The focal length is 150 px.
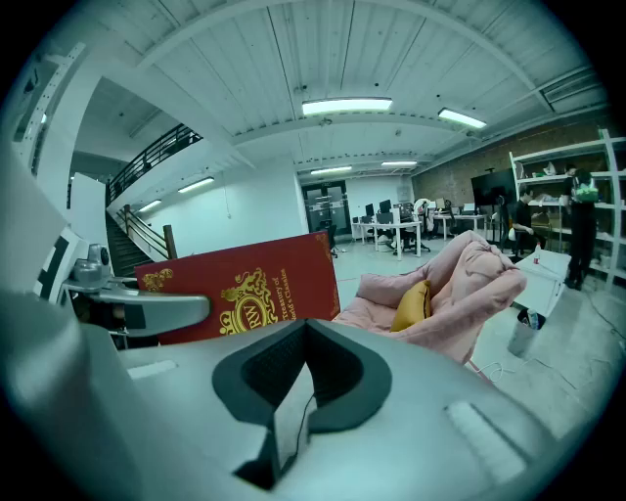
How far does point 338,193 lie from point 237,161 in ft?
10.946

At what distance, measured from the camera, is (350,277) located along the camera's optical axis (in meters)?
2.456

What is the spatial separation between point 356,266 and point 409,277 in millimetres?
2229

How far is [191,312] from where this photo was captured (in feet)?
0.344

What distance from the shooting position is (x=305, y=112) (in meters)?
1.584

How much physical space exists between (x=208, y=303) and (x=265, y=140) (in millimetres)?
3514

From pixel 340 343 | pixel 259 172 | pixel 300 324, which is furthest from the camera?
pixel 259 172

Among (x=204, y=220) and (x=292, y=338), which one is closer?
(x=292, y=338)

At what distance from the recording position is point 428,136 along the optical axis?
261.0 cm

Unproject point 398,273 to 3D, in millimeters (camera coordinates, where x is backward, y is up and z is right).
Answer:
(-2226, -430, 1435)

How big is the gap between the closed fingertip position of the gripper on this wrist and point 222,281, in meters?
0.091

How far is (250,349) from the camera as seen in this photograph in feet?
0.206

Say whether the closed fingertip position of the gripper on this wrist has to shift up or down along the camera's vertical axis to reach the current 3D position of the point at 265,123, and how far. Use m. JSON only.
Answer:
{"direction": "up", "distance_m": 2.261}

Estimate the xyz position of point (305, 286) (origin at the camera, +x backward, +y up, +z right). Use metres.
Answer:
(-0.205, -0.055, -0.009)

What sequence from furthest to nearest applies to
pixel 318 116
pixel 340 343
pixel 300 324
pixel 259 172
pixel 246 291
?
pixel 259 172 → pixel 318 116 → pixel 246 291 → pixel 300 324 → pixel 340 343

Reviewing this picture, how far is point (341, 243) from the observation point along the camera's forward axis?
5.175 m

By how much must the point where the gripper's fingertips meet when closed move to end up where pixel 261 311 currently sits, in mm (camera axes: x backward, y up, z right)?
(-56, -23, -53)

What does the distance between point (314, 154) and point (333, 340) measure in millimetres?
4432

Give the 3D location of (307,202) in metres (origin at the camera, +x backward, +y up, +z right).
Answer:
(-5.003, 1.583, -0.149)

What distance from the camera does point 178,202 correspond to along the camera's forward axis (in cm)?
362.6

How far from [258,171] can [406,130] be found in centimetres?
378.7

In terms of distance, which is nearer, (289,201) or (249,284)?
(249,284)

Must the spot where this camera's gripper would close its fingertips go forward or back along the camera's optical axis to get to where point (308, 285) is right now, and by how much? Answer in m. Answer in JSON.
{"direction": "forward", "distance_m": 0.103}

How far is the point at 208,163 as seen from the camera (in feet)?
9.585

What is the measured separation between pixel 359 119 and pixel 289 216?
2.623 metres

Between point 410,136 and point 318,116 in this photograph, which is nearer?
point 318,116

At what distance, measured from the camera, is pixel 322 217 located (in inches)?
199.75
